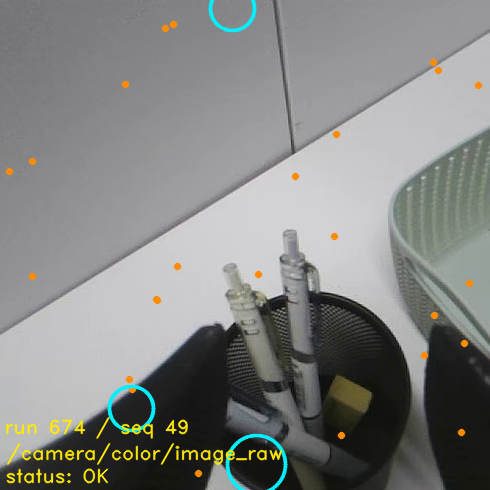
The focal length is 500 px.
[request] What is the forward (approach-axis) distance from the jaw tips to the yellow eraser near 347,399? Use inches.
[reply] 3.2 inches.
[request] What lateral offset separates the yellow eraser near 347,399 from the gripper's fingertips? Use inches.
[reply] Right: 0.5 inches.
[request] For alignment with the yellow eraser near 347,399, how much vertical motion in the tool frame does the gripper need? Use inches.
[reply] Down: 3.0 inches.
